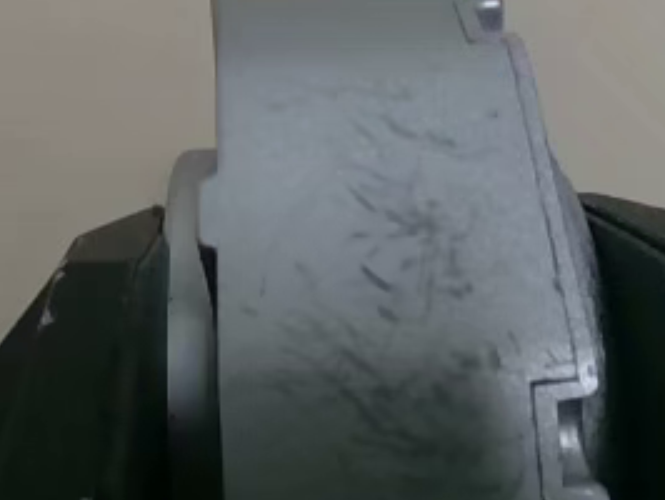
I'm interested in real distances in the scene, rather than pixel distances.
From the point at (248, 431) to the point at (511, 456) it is 1.9 cm.
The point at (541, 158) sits 8.5 cm from the camera.
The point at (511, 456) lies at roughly 7.4 cm from the camera.
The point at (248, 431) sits 7.3 cm from the camera.
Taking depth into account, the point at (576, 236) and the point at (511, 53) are 1.7 cm apart.
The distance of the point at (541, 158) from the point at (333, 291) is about 2.2 cm.
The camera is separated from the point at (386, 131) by 8.5 cm.
